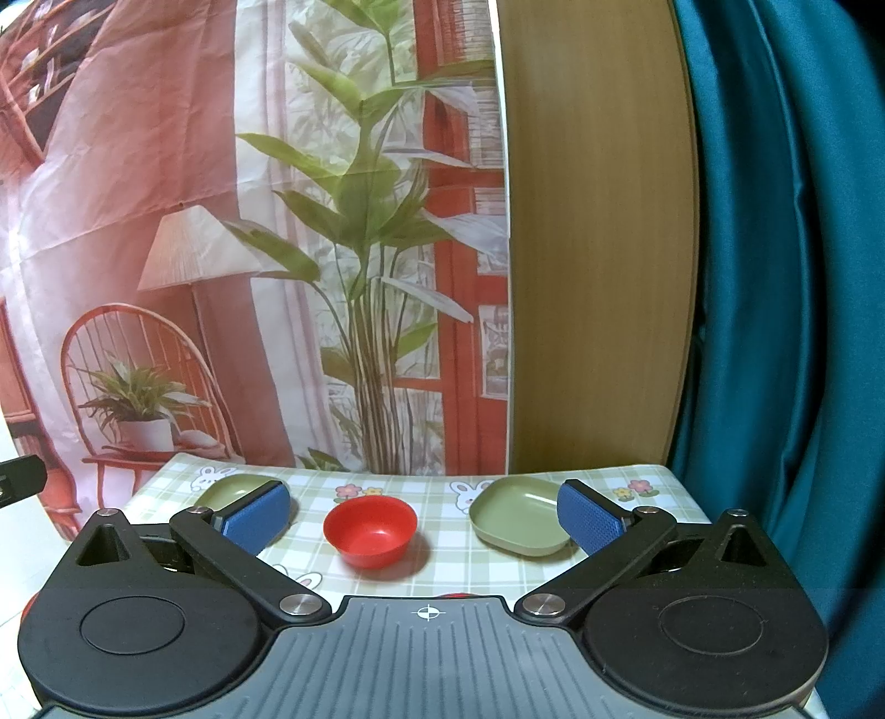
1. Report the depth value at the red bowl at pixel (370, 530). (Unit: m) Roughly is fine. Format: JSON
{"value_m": 0.53}
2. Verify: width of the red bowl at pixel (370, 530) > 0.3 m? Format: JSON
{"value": false}
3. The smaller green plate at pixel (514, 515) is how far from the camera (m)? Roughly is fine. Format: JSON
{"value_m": 0.55}
